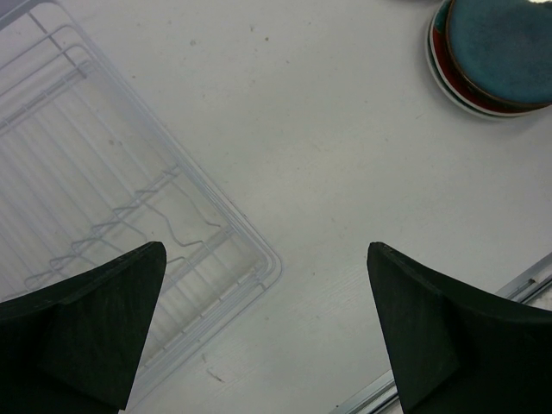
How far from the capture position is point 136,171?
1.488 feet

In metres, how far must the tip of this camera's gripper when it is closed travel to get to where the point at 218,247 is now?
0.311

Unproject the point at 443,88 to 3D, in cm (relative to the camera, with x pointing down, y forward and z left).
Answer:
(-17.7, 48.1, -23.8)

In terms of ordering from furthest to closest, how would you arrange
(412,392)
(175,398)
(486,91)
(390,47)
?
(390,47), (486,91), (175,398), (412,392)

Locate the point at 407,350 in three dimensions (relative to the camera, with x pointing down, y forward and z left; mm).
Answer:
(44, 105, -41)

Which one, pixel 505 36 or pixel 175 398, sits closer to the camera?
pixel 175 398

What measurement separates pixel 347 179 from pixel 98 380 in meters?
0.418

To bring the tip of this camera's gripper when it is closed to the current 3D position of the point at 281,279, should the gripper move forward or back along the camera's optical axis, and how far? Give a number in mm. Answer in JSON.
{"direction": "forward", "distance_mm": 302}

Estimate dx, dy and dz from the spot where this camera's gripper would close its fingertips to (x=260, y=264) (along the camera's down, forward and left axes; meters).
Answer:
(0.054, 0.302, 0.017)

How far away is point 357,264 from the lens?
1.515 feet

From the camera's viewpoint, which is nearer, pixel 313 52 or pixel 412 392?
pixel 412 392

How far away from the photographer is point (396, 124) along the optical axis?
492mm

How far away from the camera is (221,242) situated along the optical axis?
451 mm

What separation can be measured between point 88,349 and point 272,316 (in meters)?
0.370

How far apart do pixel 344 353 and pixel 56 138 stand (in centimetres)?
48.2

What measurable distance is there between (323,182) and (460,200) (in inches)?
7.95

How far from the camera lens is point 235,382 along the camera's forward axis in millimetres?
430

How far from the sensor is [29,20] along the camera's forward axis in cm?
47.0

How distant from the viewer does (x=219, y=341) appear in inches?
17.10

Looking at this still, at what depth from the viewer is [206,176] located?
0.461 m

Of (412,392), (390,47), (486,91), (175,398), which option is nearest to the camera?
(412,392)

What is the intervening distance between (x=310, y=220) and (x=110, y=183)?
0.274 m

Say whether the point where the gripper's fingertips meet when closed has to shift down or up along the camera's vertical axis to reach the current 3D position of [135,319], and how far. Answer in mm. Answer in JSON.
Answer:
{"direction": "down", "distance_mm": 23}

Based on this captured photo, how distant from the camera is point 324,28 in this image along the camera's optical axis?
50.4 centimetres

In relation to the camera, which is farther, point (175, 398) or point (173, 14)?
point (173, 14)

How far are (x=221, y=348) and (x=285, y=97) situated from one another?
35.5cm

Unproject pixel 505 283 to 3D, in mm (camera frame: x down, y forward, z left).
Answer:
(102, 475, -324)
